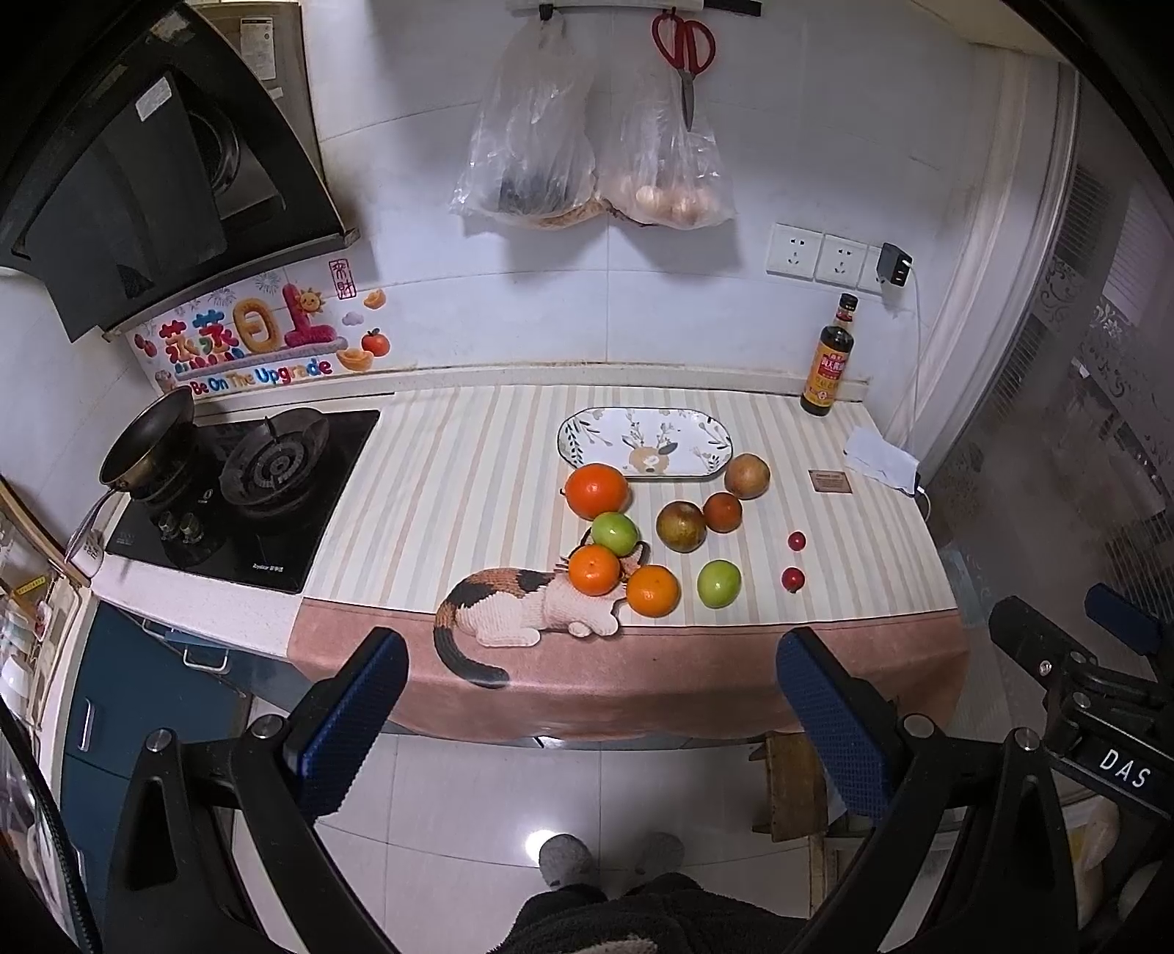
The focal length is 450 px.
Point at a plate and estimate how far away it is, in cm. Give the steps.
Pixel: (645, 442)
Edges: (555, 441), (733, 447)
Apparent size = √((733 − 555)² + (447 − 441)²) = 178 px
Physical size ≈ 28.2 cm
Depth = focal length × physical size ÷ apparent size = 450 × 28.2 ÷ 178 = 71.3 cm
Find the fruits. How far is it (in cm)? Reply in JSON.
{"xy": [615, 533], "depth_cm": 56.2}
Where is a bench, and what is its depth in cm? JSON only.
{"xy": [455, 498], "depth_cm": 65.6}
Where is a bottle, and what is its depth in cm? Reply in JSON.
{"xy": [829, 359], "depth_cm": 68.4}
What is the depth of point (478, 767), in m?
1.043
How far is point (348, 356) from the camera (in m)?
0.779
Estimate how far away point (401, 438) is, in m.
0.744
